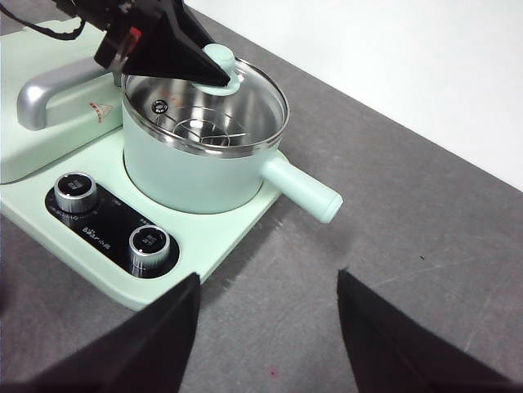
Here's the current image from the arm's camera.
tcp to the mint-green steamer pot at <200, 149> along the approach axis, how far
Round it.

8 in

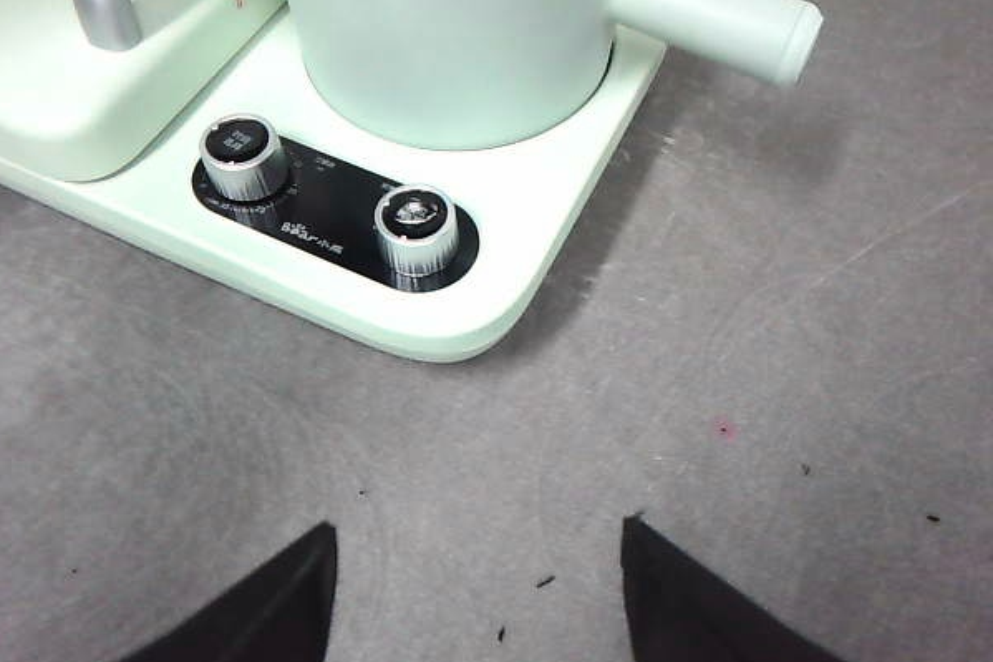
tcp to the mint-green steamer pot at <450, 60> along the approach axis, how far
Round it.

9 in

